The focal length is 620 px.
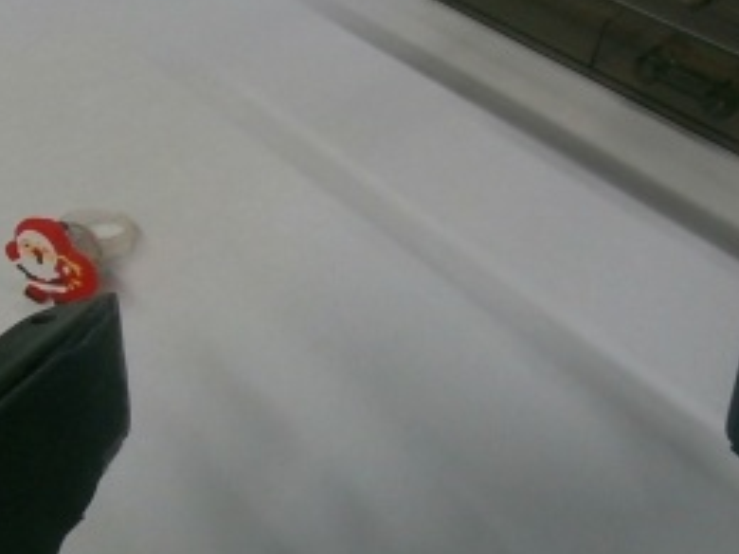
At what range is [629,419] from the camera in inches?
5.96

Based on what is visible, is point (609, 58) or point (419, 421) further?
point (609, 58)

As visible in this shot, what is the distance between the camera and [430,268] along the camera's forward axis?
0.18 meters

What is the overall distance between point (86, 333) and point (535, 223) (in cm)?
14.3

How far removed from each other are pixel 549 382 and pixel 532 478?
0.086 feet

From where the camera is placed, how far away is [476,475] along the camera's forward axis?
142 mm

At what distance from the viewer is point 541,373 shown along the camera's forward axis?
15.8cm

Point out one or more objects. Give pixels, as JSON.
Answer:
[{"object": "Santa ring", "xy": [55, 254]}]

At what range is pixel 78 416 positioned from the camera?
2.91 inches

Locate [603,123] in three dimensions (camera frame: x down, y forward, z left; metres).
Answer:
(-0.054, 0.218, -0.082)

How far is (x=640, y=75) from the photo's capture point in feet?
0.71

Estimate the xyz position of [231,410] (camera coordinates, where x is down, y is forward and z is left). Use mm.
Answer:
(33, 151, 34)

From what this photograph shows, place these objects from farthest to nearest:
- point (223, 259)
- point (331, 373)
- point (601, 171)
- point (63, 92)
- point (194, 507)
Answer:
point (63, 92) > point (601, 171) > point (223, 259) > point (331, 373) > point (194, 507)

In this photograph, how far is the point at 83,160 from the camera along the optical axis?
20.3cm

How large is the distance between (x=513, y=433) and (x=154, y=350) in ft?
0.31

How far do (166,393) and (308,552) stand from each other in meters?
0.05

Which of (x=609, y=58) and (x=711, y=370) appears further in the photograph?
(x=609, y=58)

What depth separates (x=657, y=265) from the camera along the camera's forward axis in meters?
0.18
